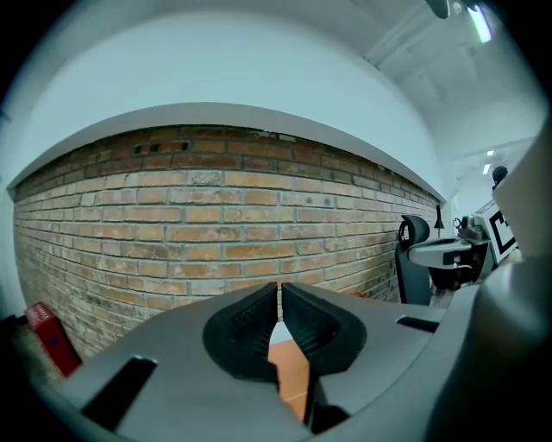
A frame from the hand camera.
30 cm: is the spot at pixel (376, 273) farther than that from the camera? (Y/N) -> Y
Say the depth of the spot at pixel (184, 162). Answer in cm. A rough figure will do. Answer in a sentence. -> Measured from the camera, the spot at pixel (184, 162) is 34 cm away.
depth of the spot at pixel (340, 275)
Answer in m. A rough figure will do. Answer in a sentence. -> Measured from the camera, the spot at pixel (340, 275) is 0.50 m away.
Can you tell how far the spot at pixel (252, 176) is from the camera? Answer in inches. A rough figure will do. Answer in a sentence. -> From where the picture was taken, the spot at pixel (252, 176) is about 16 in away.
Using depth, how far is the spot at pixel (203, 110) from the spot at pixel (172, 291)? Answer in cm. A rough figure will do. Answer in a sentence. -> The straight-line distance between the spot at pixel (203, 110) and the spot at pixel (172, 291) is 53 cm.
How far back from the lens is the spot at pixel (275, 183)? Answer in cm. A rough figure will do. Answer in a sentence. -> The z-distance from the camera to the spot at pixel (275, 183) is 42 cm.
